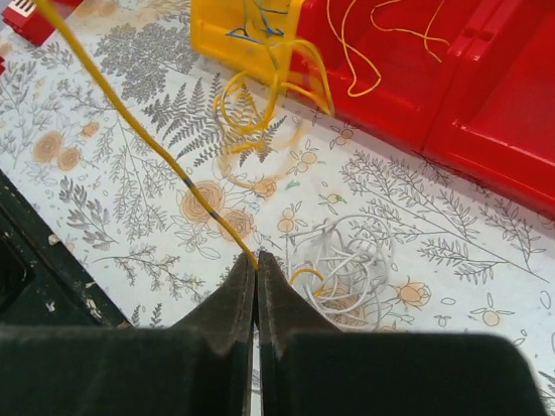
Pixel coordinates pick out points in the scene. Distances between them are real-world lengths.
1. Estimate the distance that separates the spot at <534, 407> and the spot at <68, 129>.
480 mm
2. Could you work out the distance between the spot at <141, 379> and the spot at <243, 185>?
308 mm
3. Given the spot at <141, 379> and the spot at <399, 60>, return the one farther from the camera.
the spot at <399, 60>
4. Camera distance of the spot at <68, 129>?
427 mm
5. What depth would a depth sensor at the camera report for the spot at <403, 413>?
30 mm
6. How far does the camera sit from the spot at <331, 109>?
308 mm
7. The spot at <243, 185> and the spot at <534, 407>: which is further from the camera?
the spot at <243, 185>
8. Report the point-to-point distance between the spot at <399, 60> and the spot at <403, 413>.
352 mm
